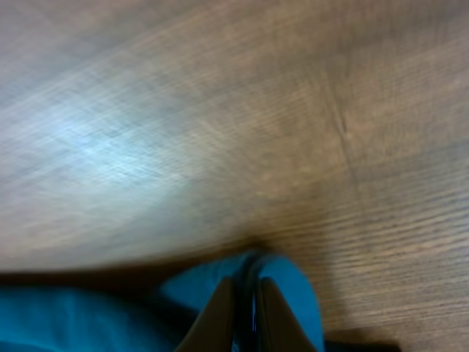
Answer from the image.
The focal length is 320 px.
If an object at the centre and the blue fabric at pixel (26, 319) were listed from left to right, would the blue fabric at pixel (26, 319) be listed after or before the centre object? Answer: before
In standard image coordinates, is the x value of the blue fabric at pixel (26, 319) greater than half the image width? Answer: no
